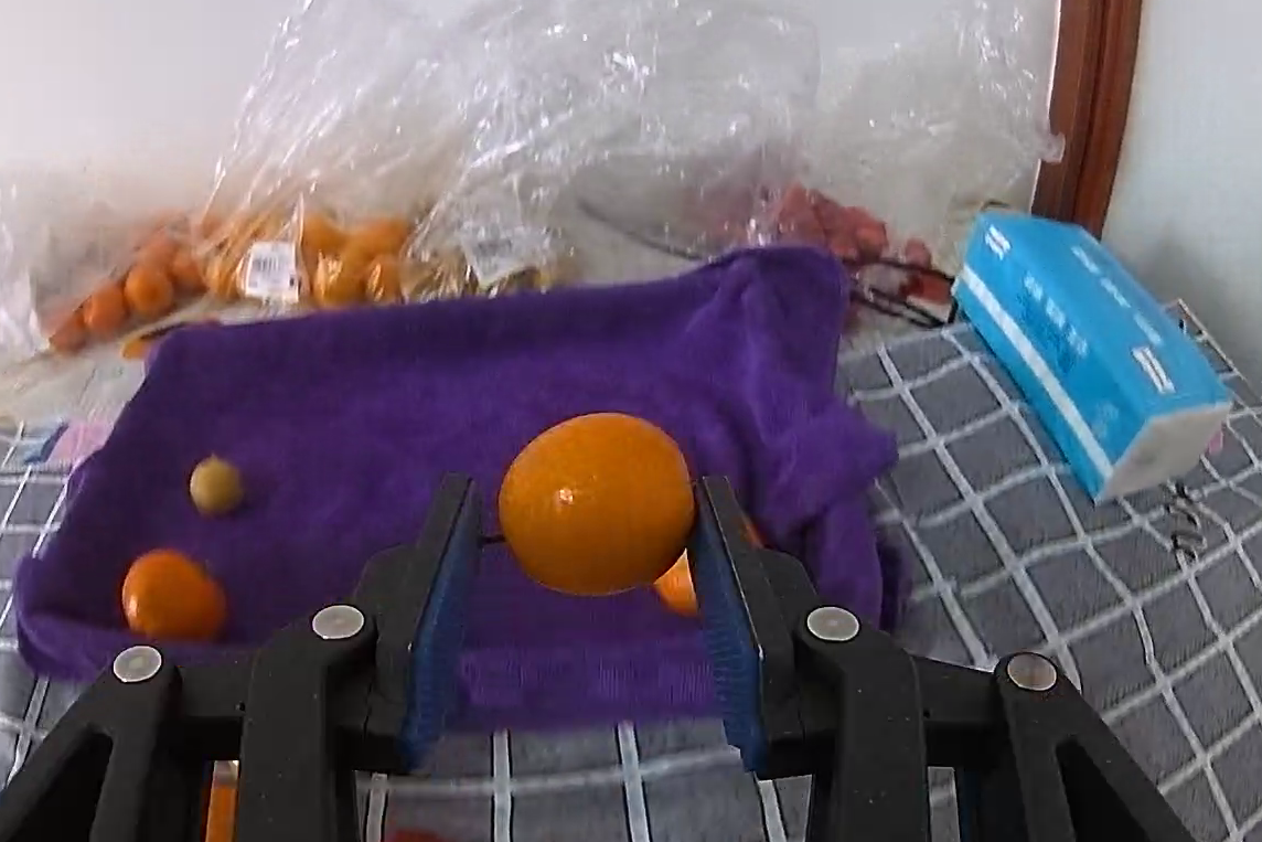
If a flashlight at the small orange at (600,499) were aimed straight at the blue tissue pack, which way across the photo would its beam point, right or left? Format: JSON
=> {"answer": "right"}
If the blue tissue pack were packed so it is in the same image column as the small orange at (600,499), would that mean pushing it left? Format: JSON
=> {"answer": "yes"}
